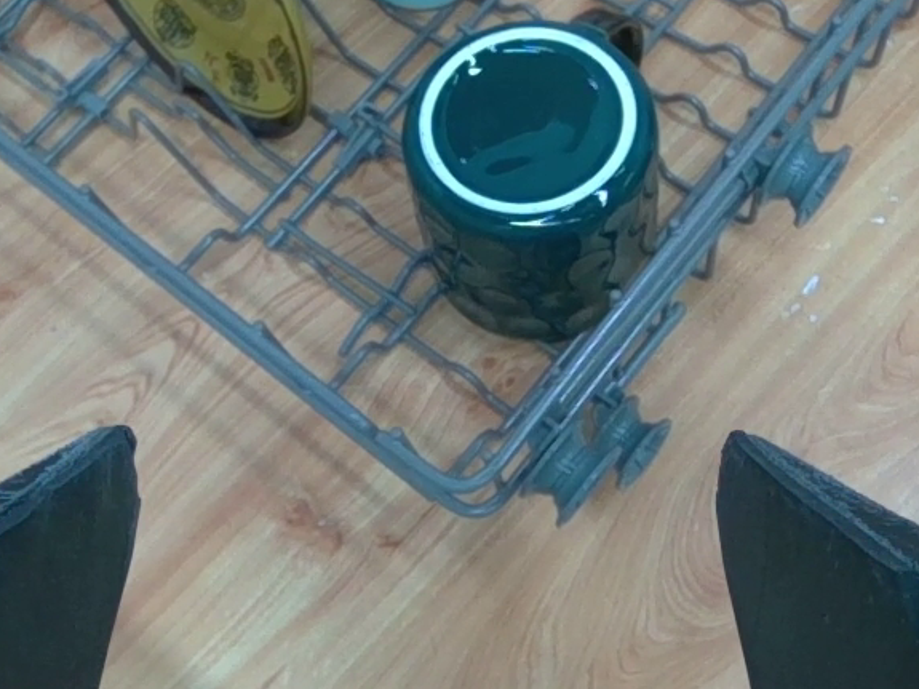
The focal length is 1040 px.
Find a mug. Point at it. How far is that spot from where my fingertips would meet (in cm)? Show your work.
Where the fingertips would meet: at (426, 467), depth ~ 14.9 cm
Mug: at (531, 170), depth ~ 33.0 cm
Forward = object depth - fingertip depth = 33.0 - 14.9 = 18.1 cm
Right of the fingertips ~ 3.2 cm
Down from the fingertips ~ -7.1 cm
Distance = sqrt(forward**2 + right**2 + down**2) = sqrt(18.1**2 + 3.2**2 + (-7.1)**2) = 19.7 cm
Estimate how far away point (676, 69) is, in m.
0.44
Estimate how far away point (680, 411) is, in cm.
38.5
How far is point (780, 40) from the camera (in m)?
0.43
